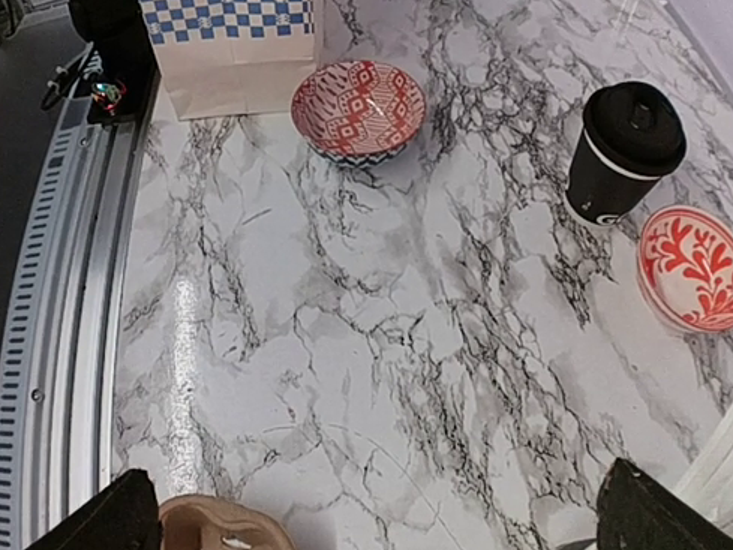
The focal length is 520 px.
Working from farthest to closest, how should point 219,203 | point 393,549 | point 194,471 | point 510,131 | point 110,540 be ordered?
point 510,131
point 219,203
point 194,471
point 393,549
point 110,540

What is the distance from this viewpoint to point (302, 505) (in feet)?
1.118

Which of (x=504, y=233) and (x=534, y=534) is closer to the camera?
(x=534, y=534)

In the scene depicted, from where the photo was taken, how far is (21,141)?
19.78 inches

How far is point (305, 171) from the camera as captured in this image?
18.50 inches

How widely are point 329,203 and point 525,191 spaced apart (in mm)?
181

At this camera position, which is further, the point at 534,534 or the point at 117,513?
the point at 534,534

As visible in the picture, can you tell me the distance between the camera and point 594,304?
0.407 m

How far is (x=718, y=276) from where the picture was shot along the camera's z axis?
1.255 feet

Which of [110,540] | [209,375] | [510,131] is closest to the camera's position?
[110,540]

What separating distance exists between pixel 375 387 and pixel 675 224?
28.9 cm

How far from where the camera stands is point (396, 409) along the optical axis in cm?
37.2

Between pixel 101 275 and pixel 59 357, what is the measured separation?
84 millimetres

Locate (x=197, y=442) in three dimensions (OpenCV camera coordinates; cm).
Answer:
(-12.6, 12.6, 35.9)

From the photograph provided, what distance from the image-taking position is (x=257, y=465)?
353 millimetres

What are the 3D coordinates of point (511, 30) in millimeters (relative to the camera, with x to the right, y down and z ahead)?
(179, -299, 570)

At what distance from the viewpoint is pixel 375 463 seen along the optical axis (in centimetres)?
35.4

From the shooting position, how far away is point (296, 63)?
442mm

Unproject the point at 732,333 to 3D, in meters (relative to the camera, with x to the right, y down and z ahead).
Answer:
(0.333, 0.058, 0.390)

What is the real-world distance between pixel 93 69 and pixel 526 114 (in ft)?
1.706

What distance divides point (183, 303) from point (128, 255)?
0.078m

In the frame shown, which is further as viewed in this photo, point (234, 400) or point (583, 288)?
point (583, 288)

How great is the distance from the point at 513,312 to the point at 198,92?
36.0cm
